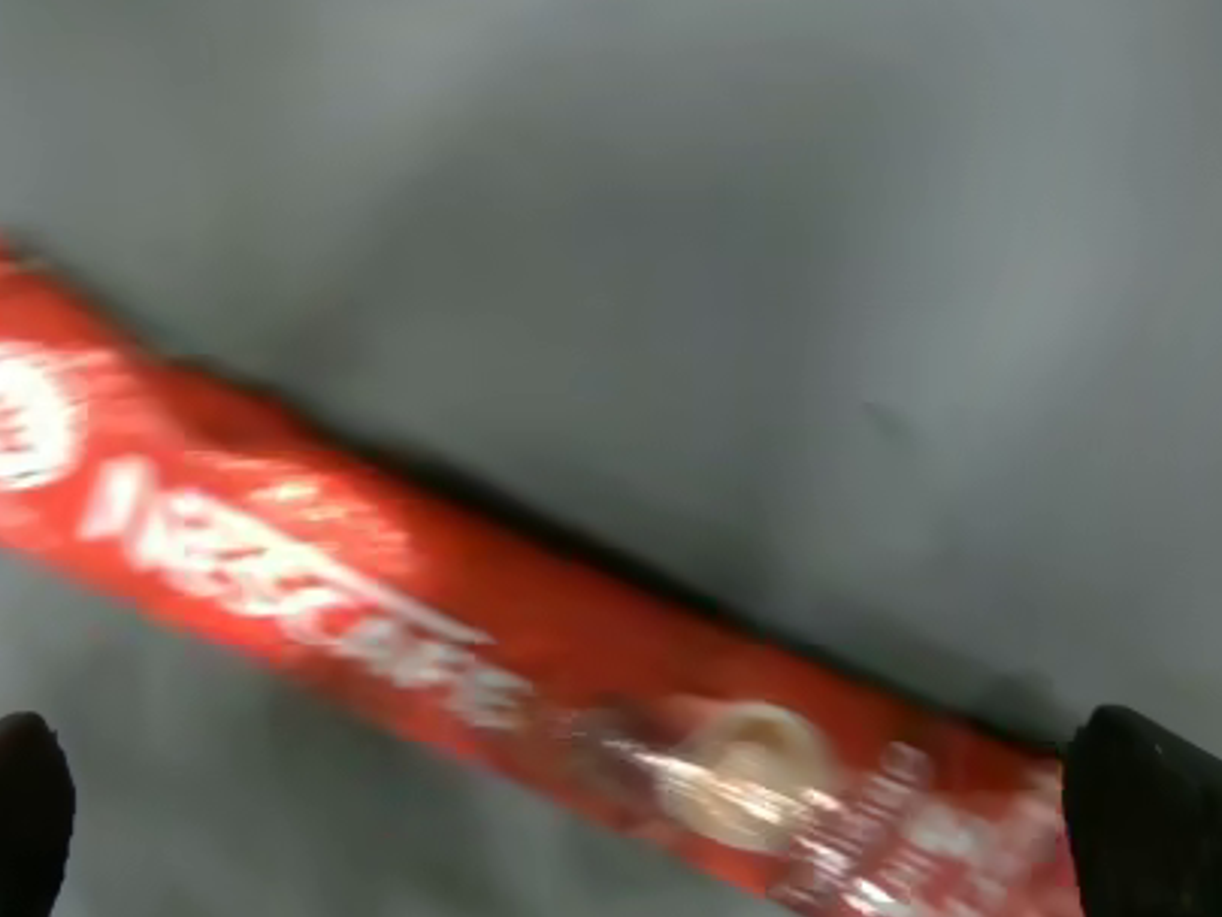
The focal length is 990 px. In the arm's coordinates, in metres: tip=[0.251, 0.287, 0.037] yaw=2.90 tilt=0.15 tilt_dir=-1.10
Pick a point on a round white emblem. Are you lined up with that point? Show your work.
Round white emblem: pixel (13, 416)
Spot straight below the gripper: (574, 716)
Gap right in the image: about -0.058 m
Gap up in the image: about 0.030 m
Image right, in the arm's axes = (cos(yaw), sin(yaw)) = (cos(2.90), sin(2.90)) = (-0.971, 0.239)
Image up, in the arm's axes = (-sin(yaw), cos(yaw)) = (-0.239, -0.971)
Move = gap right * image right + gap up * image up = -0.058 * (-0.971, 0.239) + 0.030 * (-0.239, -0.971) = (0.049, -0.043) m
Target = tip + move = (0.251, 0.287) + (0.049, -0.043) = (0.300, 0.244) m
Length of the move = sqrt(0.049^2 + (-0.043)^2) = 0.065 m
Lined up (within 0.02 m)? 0.065 >= 0.02, so no
